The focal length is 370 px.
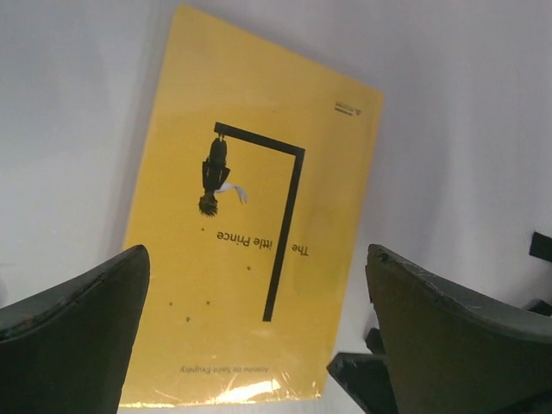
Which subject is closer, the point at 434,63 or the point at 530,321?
the point at 530,321

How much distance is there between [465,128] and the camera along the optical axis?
317 millimetres

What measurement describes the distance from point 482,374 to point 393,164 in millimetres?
223

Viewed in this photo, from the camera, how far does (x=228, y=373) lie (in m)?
0.228

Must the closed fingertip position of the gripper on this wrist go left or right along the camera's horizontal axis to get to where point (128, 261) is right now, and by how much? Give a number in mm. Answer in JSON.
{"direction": "left", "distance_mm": 42}

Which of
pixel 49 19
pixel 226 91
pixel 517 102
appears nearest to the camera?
pixel 49 19

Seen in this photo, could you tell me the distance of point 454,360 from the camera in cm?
8.4

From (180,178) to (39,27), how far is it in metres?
0.096

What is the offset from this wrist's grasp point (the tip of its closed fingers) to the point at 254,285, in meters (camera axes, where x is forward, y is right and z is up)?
(0.082, -0.006, -0.031)

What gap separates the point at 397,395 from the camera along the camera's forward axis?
118mm

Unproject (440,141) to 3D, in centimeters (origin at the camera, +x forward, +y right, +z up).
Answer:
(30.4, 13.2, 5.3)

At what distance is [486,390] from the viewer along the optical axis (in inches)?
2.82

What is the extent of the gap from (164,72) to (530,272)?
0.397 m

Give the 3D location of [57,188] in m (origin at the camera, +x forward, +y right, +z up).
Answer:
(0.177, -0.108, 0.009)

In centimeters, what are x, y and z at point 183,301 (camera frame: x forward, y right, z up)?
(20.9, -5.3, -5.4)

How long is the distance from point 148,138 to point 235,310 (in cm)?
11.3

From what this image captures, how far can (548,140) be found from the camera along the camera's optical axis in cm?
38.0

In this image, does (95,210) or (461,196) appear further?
(461,196)

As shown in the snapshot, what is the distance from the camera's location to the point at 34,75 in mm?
168

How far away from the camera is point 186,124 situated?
0.662 feet

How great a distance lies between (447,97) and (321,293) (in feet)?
0.620

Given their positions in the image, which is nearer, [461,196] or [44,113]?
[44,113]

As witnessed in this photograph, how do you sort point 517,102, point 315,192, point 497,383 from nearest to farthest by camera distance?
point 497,383, point 315,192, point 517,102

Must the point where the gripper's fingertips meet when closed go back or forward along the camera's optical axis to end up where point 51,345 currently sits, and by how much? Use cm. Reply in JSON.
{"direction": "back", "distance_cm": 7.2}

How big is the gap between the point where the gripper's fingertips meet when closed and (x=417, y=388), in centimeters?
7.3

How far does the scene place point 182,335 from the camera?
0.691 ft

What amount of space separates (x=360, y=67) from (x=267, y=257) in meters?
0.145
